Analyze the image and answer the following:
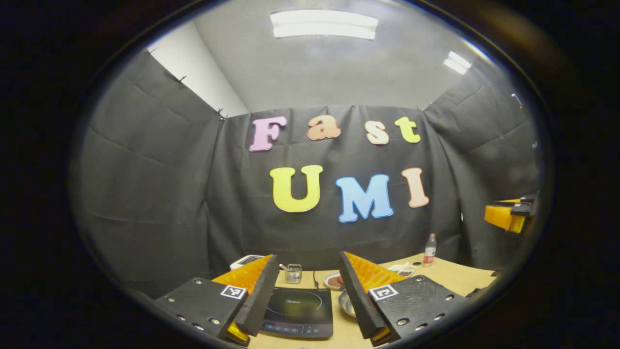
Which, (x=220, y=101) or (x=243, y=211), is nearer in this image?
(x=243, y=211)

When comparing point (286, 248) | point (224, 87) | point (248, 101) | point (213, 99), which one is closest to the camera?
point (286, 248)

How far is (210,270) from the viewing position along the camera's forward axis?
2.604 feet

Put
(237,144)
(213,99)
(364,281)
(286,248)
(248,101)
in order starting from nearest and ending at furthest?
(364,281)
(286,248)
(237,144)
(213,99)
(248,101)

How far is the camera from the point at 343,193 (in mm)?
1012

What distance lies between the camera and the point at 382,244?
0.90 metres

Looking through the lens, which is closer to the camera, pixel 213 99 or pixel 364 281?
pixel 364 281

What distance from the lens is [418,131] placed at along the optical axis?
43.93 inches

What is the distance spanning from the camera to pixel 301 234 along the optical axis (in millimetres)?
951

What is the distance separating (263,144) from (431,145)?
1.45 meters

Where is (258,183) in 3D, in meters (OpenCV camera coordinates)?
(-0.367, 0.047, 1.067)

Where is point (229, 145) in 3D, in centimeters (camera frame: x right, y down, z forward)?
(-71.6, -32.3, 121.6)

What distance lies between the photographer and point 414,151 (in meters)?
1.06

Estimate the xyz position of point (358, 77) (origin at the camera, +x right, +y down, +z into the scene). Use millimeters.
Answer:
(794, -1870, 1961)

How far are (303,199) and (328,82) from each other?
91.03 inches

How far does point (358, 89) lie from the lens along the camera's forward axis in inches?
86.31

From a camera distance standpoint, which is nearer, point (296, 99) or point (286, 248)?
point (286, 248)

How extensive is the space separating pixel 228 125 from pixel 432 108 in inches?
81.93

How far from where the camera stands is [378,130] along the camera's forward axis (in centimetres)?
116.4

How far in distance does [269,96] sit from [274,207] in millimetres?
2399

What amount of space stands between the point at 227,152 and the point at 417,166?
1592 mm

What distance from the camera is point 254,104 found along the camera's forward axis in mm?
2537

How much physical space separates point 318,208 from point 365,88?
2.47 meters
